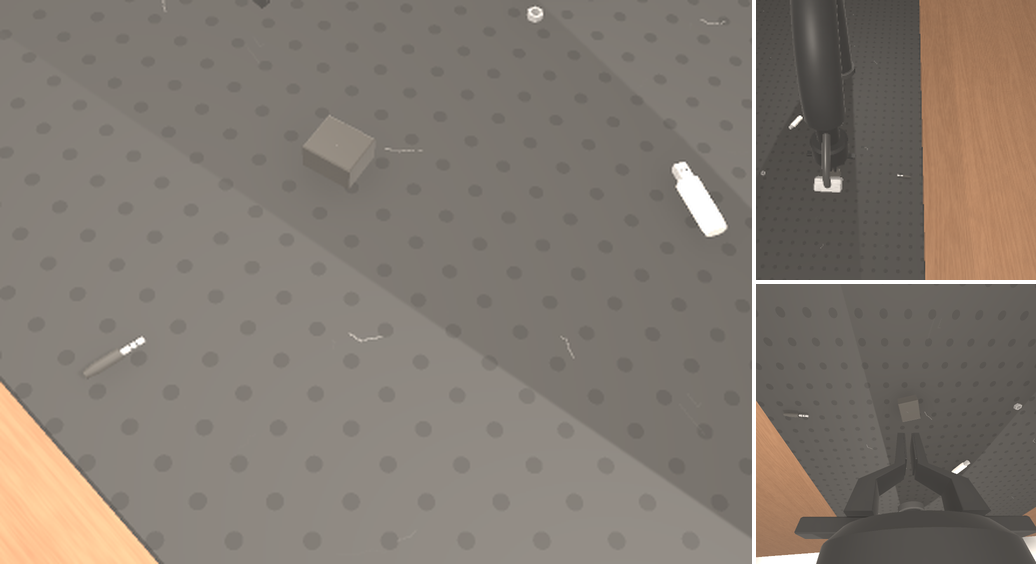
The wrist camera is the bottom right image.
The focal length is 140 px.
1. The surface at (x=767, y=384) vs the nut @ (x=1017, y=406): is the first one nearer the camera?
yes
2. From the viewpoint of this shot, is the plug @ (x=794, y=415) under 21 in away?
yes
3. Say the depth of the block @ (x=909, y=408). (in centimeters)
about 20.3 cm
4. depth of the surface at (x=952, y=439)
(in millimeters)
about 279 mm
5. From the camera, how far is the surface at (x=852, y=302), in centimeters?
about 14.2 cm
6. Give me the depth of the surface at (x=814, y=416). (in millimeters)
about 225 mm
